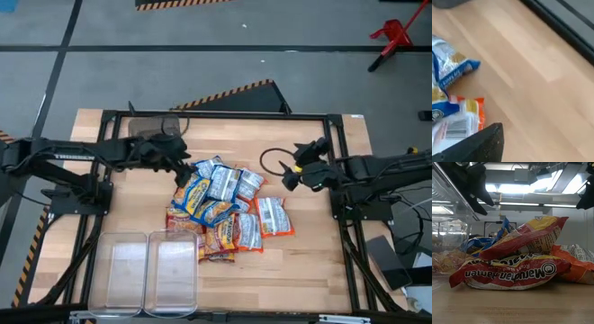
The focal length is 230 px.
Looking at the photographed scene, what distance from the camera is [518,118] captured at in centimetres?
33.7

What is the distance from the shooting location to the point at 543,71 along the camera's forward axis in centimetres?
39.9

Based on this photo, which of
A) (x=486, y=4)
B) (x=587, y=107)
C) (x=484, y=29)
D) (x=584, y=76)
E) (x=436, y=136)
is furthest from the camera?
(x=486, y=4)

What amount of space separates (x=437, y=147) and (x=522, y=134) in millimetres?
115

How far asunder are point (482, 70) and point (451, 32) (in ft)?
0.331

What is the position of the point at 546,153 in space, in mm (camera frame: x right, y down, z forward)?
(45, 97, 305)

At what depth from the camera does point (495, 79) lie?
37.9 centimetres

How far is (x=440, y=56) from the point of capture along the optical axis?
0.336 metres

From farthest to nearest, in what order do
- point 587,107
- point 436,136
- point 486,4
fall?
point 486,4 > point 587,107 > point 436,136

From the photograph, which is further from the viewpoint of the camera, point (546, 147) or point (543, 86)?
point (543, 86)

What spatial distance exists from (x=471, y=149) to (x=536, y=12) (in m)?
0.450

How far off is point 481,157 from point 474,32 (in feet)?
1.251

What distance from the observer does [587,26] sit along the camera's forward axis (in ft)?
6.212

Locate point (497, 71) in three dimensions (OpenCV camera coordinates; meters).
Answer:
(-0.024, -0.016, 0.390)

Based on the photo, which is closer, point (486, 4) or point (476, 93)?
point (476, 93)

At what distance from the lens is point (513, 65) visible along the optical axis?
0.402 metres

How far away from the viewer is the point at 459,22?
45.5 cm

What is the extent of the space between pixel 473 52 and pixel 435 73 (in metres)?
0.132

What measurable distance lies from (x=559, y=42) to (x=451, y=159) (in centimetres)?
40.5

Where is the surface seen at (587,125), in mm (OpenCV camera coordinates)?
(113, 67, 337)

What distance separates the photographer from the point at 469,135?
0.867ft

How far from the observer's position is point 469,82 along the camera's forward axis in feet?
1.217

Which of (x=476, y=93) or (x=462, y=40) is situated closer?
(x=476, y=93)
